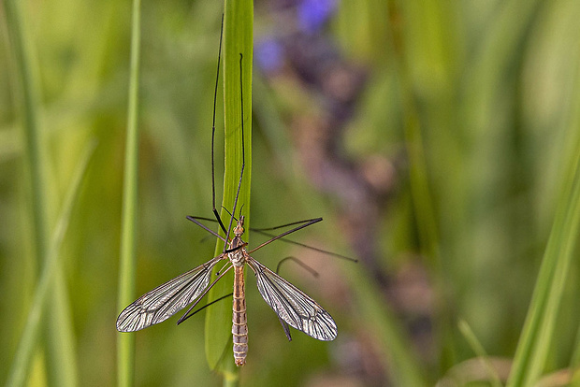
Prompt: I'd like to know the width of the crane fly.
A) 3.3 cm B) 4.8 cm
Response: A) 3.3 cm

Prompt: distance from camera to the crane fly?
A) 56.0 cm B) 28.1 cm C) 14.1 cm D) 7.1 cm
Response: C) 14.1 cm

